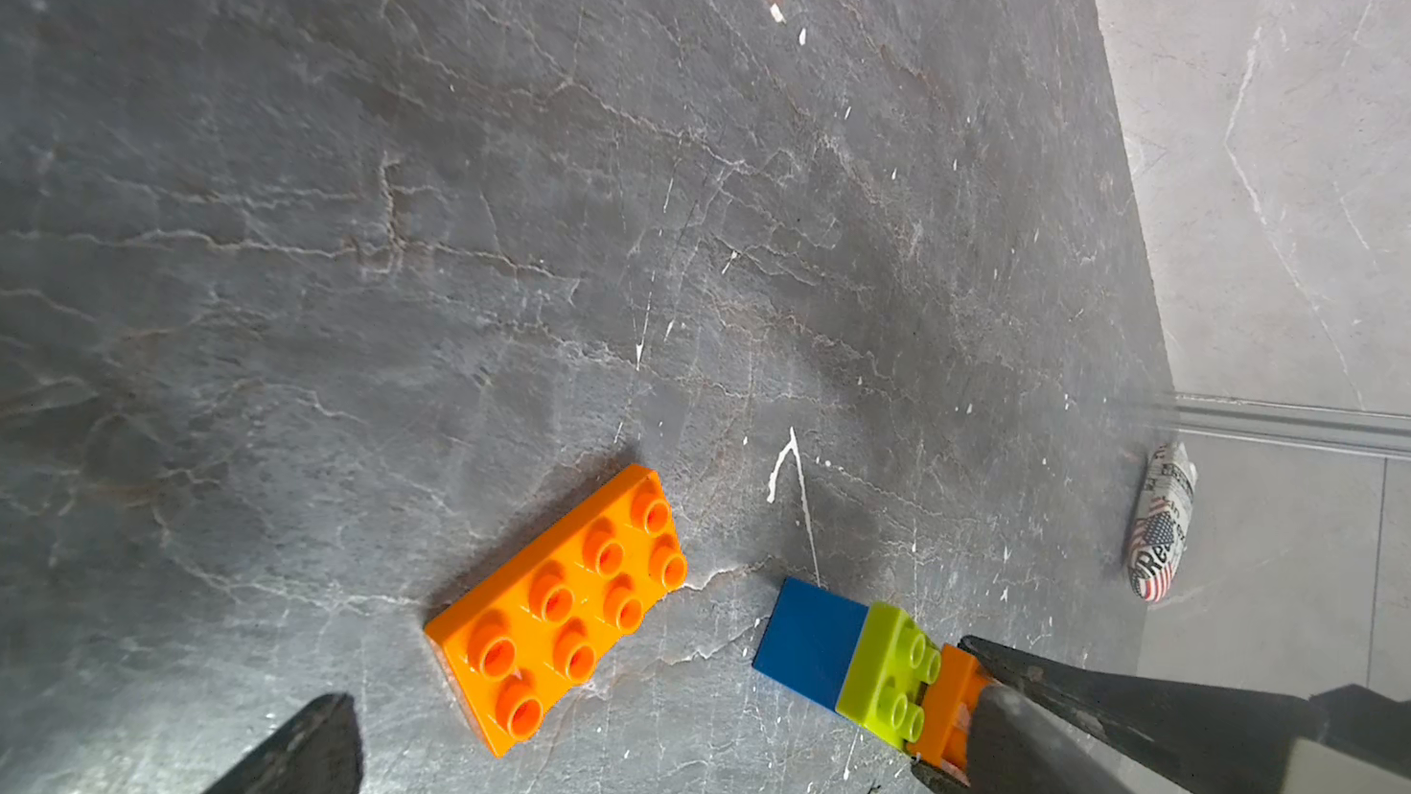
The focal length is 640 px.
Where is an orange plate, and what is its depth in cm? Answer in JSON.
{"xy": [526, 634], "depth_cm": 14.3}
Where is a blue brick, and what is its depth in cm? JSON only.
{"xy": [808, 646], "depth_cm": 20.7}
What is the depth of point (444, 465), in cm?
13.6
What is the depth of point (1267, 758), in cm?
14.7
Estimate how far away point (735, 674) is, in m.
0.210
